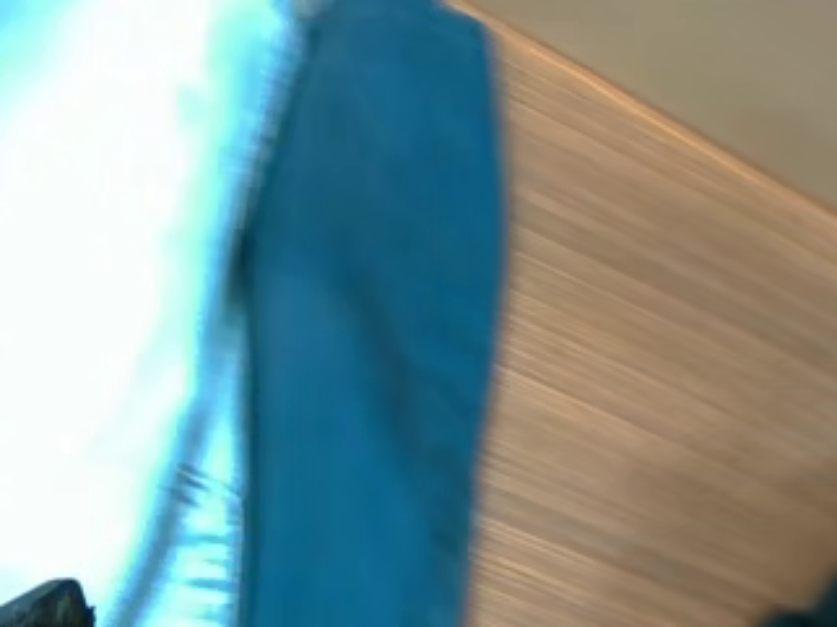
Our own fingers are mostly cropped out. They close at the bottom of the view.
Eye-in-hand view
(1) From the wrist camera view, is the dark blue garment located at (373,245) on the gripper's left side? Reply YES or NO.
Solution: YES.
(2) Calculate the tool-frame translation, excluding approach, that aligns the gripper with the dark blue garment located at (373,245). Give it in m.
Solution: 0.057m left, 0.053m down.
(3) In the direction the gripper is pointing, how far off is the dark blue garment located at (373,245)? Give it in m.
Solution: Approx. 0.260m.
